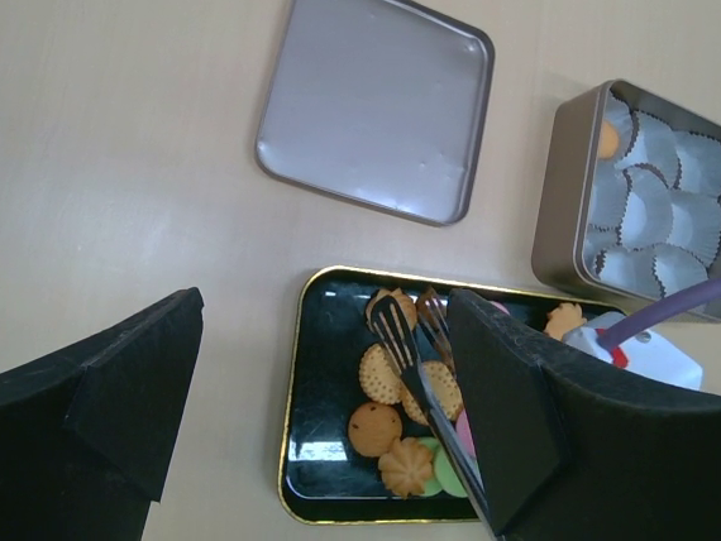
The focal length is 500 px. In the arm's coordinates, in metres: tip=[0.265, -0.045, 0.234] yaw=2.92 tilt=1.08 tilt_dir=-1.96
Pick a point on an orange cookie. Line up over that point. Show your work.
Orange cookie: at (375, 424)
Where the gripper would land: (242, 315)
Error right in the picture: about 0.101 m
Error up in the picture: about -0.082 m
Picture right, in the arm's axes = (cos(yaw), sin(yaw)) = (cos(2.92), sin(2.92)) = (-0.976, 0.220)
Picture up, in the arm's axes = (-sin(yaw), cos(yaw)) = (-0.220, -0.976)
Move = error right * picture right + error up * picture up = 0.101 * (-0.976, 0.220) + (-0.082) * (-0.220, -0.976) = (-0.081, 0.102) m
Target = tip + move = (0.265, -0.045) + (-0.081, 0.102) = (0.184, 0.057) m
Distance to move = sqrt((-0.081)^2 + 0.102^2) = 0.130 m
Lined up before moving (within 0.02 m)? 0.130 >= 0.02, so no
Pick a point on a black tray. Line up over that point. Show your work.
Black tray: at (330, 484)
Where the gripper would land: (242, 315)
Error right in the picture: about 0.069 m
Error up in the picture: about -0.125 m
Picture right, in the arm's axes = (cos(yaw), sin(yaw)) = (cos(2.92), sin(2.92)) = (-0.976, 0.220)
Picture up, in the arm's axes = (-sin(yaw), cos(yaw)) = (-0.220, -0.976)
Move = error right * picture right + error up * picture up = 0.069 * (-0.976, 0.220) + (-0.125) * (-0.220, -0.976) = (-0.040, 0.137) m
Target = tip + move = (0.265, -0.045) + (-0.040, 0.137) = (0.225, 0.092) m
Distance to move = sqrt((-0.040)^2 + 0.137^2) = 0.143 m
Lined up before moving (within 0.02 m)? 0.143 >= 0.02, so no
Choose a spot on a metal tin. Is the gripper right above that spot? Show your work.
Metal tin: at (372, 120)
Where the gripper would land: (242, 315)
Error right in the picture: about 0.101 m
Error up in the picture: about 0.161 m
Picture right, in the arm's axes = (cos(yaw), sin(yaw)) = (cos(2.92), sin(2.92)) = (-0.976, 0.220)
Picture up, in the arm's axes = (-sin(yaw), cos(yaw)) = (-0.220, -0.976)
Move = error right * picture right + error up * picture up = 0.101 * (-0.976, 0.220) + 0.161 * (-0.220, -0.976) = (-0.134, -0.135) m
Target = tip + move = (0.265, -0.045) + (-0.134, -0.135) = (0.131, -0.180) m
Distance to move = sqrt((-0.134)^2 + (-0.135)^2) = 0.190 m
Lined up (within 0.02 m)? 0.190 >= 0.02, so no
